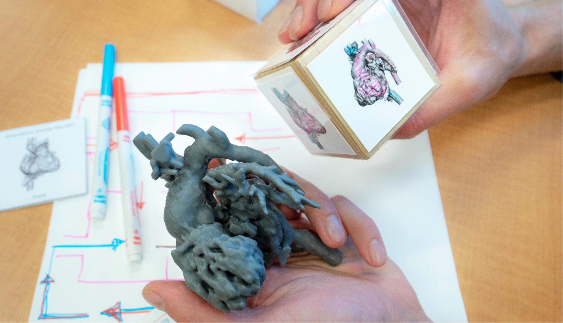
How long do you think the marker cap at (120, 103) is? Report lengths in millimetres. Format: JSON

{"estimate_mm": 40}

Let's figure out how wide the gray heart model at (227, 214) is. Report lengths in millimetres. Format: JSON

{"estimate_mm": 82}

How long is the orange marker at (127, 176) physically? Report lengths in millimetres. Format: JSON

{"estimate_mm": 129}

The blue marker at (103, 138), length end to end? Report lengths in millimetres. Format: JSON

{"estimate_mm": 128}

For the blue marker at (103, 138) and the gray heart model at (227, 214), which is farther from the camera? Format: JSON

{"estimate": "blue marker"}

